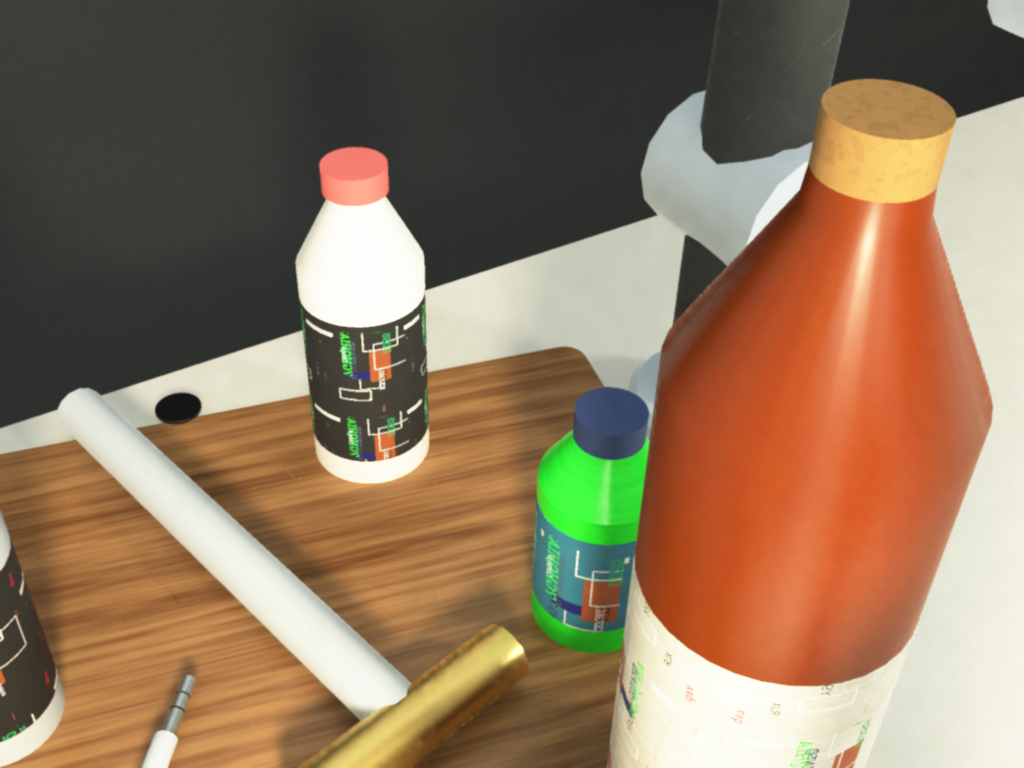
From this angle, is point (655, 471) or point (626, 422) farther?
point (626, 422)

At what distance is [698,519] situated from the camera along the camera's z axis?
1.050 ft

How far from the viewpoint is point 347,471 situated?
24.26 inches

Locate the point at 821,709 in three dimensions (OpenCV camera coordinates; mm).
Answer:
(89, 94, 348)

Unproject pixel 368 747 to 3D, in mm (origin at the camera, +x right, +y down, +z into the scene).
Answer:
(-56, 142, 470)

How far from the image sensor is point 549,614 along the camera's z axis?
1.761 ft

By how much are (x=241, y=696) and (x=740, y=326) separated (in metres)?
0.316

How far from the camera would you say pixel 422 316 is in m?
0.579

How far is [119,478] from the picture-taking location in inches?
23.51

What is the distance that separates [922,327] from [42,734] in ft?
1.281

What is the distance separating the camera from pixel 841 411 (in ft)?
0.943

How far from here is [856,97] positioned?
0.278 meters

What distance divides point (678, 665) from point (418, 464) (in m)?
0.293

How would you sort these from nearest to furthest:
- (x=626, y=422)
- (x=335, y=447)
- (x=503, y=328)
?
(x=626, y=422), (x=335, y=447), (x=503, y=328)

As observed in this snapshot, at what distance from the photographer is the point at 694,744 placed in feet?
1.218

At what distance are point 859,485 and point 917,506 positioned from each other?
0.78 inches

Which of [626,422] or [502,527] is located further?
[502,527]
